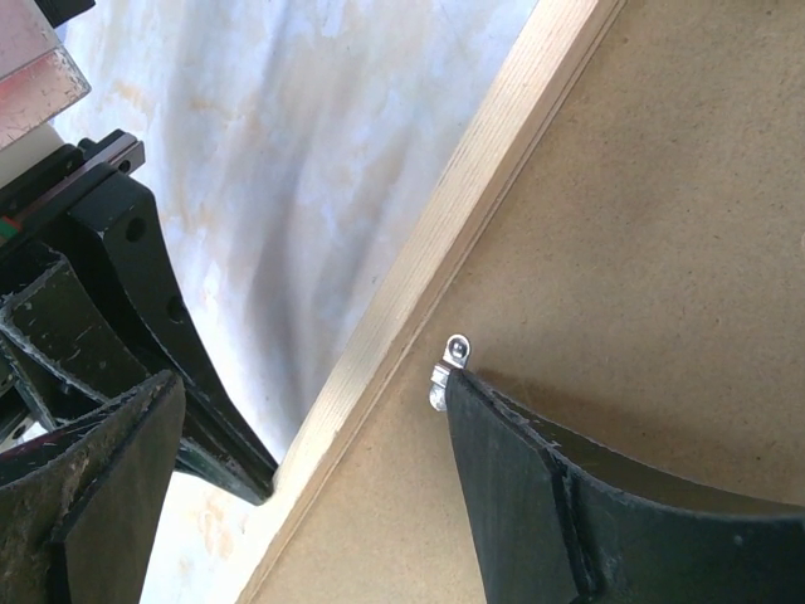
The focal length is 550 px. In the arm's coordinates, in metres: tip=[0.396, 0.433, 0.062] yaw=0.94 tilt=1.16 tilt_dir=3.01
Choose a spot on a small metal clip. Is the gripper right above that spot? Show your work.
Small metal clip: at (457, 349)
Going straight down, the gripper lands at: (381, 376)
Offset right in the picture ≈ 0.023 m
Offset up in the picture ≈ 0.008 m
Picture right, in the arm's axes = (cos(yaw), sin(yaw)) = (cos(0.94), sin(0.94)) = (0.590, 0.808)
Picture up, in the arm's axes = (-sin(yaw), cos(yaw)) = (-0.808, 0.590)
Move = offset right * picture right + offset up * picture up = 0.023 * (0.590, 0.808) + 0.008 * (-0.808, 0.590) = (0.007, 0.023) m
Goal = tip + move = (0.396, 0.433) + (0.007, 0.023) = (0.403, 0.456) m
Length of the move = sqrt(0.007^2 + 0.023^2) = 0.024 m
Lined up (within 0.02 m)? 0.024 >= 0.02, so no
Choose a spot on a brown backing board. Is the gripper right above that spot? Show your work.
Brown backing board: at (653, 296)
Going straight down, the gripper lands at: (381, 376)
Offset right in the picture ≈ 0.073 m
Offset up in the picture ≈ 0.021 m
Picture right, in the arm's axes = (cos(yaw), sin(yaw)) = (cos(0.94), sin(0.94)) = (0.590, 0.808)
Picture up, in the arm's axes = (-sin(yaw), cos(yaw)) = (-0.808, 0.590)
Move = offset right * picture right + offset up * picture up = 0.073 * (0.590, 0.808) + 0.021 * (-0.808, 0.590) = (0.026, 0.071) m
Goal = tip + move = (0.396, 0.433) + (0.026, 0.071) = (0.422, 0.504) m
Length of the move = sqrt(0.026^2 + 0.071^2) = 0.076 m
Lined up (within 0.02 m)? 0.076 >= 0.02, so no
